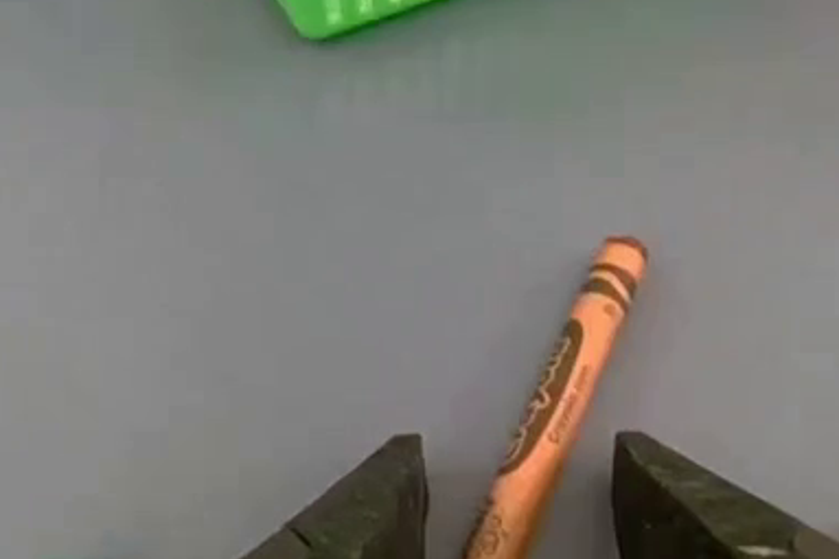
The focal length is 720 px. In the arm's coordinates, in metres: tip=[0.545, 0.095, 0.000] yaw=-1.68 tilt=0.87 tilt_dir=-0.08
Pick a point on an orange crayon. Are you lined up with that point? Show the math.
Orange crayon: pixel (542, 406)
Going straight down, the gripper lands at: (517, 478)
Offset right in the picture ≈ 0.003 m
Offset up in the picture ≈ 0.009 m
Picture right, in the arm's axes = (cos(yaw), sin(yaw)) = (cos(-1.68), sin(-1.68)) = (-0.109, -0.994)
Picture up, in the arm's axes = (-sin(yaw), cos(yaw)) = (0.994, -0.109)
Move = offset right × picture right + offset up × picture up = 0.003 × (-0.109, -0.994) + 0.009 × (0.994, -0.109) = (0.009, -0.004) m
New position = tip + move = (0.545, 0.095) + (0.009, -0.004) = (0.554, 0.091) m
Distance to move = √(0.009² + (-0.004)²) = 0.010 m
Lined up (within 0.02 m)? 0.010 < 0.02, so yes
